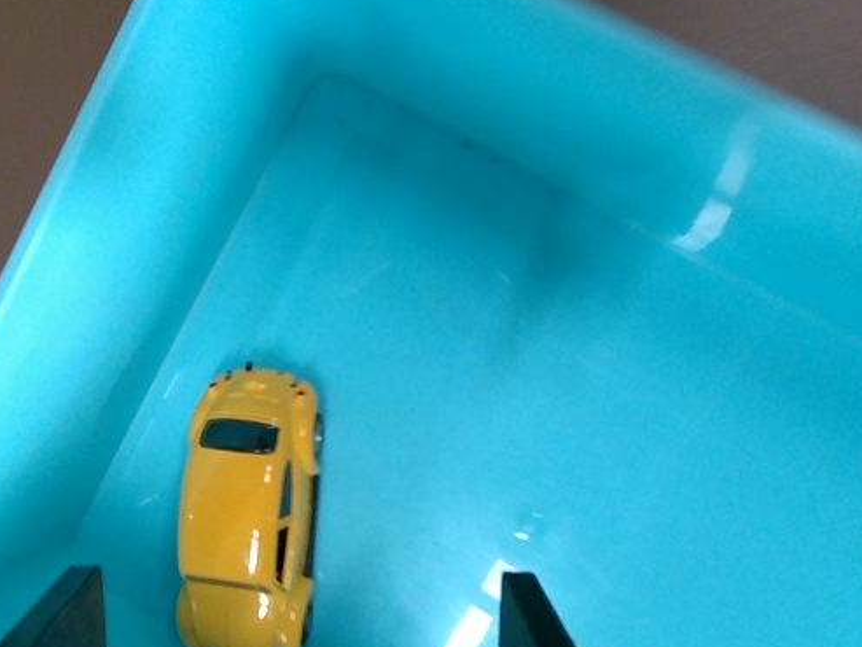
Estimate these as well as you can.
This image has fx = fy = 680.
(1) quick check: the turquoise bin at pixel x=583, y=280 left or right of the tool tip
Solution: Right, judging by the image.
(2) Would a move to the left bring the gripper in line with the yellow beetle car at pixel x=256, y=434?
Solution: Yes.
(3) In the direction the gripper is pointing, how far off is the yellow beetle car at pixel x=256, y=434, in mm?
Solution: Something like 67 mm.
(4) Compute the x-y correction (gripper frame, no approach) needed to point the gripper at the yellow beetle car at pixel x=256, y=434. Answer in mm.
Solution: You'd move 21 mm to the left and 20 mm up.
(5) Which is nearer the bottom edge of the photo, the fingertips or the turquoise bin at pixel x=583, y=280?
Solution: The fingertips are closer to the bottom edge than the turquoise bin at pixel x=583, y=280.
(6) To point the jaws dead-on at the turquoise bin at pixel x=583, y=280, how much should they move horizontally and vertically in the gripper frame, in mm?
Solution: To center the turquoise bin at pixel x=583, y=280 on the tool axis, the gripper moves 93 mm to the right and 72 mm up.
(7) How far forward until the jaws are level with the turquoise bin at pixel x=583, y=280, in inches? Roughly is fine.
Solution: Still 3 in.
